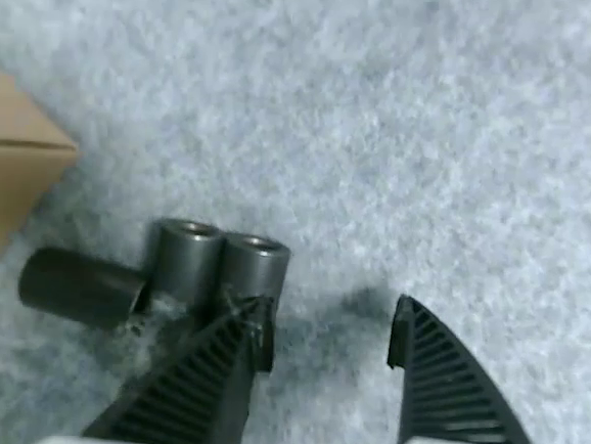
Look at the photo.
lens-to-spot at pixel x=362, y=117 distance	12.5 cm
distance the spot at pixel x=445, y=293 to the spot at pixel x=535, y=54	6.6 cm
the spot at pixel x=567, y=99 depth from viewpoint	11.6 cm
the spot at pixel x=286, y=285 / the spot at pixel x=362, y=117 distance	5.2 cm
camera range to the spot at pixel x=218, y=18	12.9 cm
more remote of the spot at pixel x=445, y=293 and the spot at pixel x=72, y=384	the spot at pixel x=72, y=384
the spot at pixel x=535, y=54 distance from viewpoint	11.7 cm
the spot at pixel x=286, y=285 depth from viewpoint	13.4 cm
